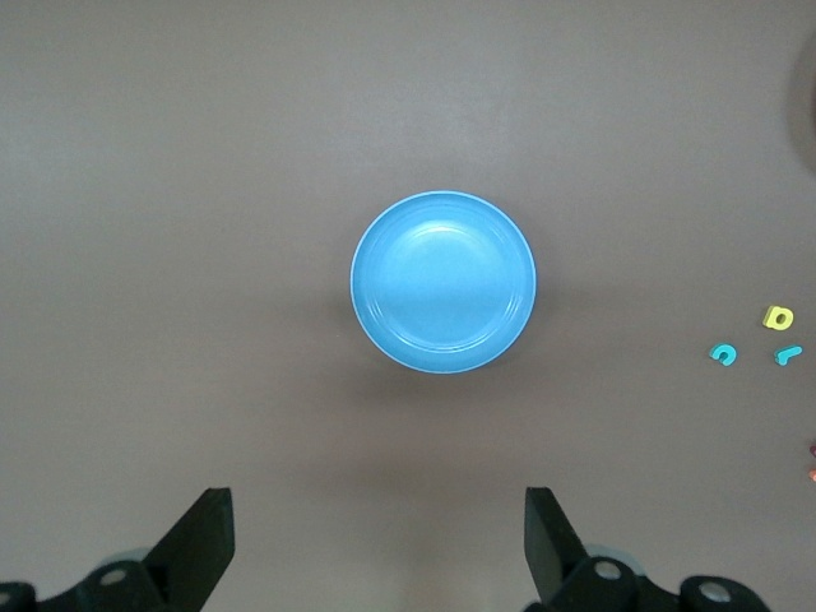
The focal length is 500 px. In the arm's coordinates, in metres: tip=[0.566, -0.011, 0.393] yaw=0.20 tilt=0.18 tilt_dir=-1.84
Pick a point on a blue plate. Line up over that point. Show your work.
Blue plate: pixel (443, 268)
Going straight down, the gripper lands at: (431, 279)
Offset right in the image: about 0.012 m
Offset up in the image: about 0.012 m
Image right, in the arm's axes = (cos(yaw), sin(yaw)) = (cos(0.20), sin(0.20)) = (0.980, 0.199)
Image up, in the arm's axes = (-sin(yaw), cos(yaw)) = (-0.199, 0.980)
Move = offset right * image right + offset up * image up = 0.012 * (0.980, 0.199) + 0.012 * (-0.199, 0.980) = (0.009, 0.014) m
Goal = tip + move = (0.566, -0.011) + (0.009, 0.014) = (0.575, 0.003) m
Distance to move = sqrt(0.009^2 + 0.014^2) = 0.017 m
Lined up to begin with (within 0.02 m)? 0.017 < 0.02, so yes
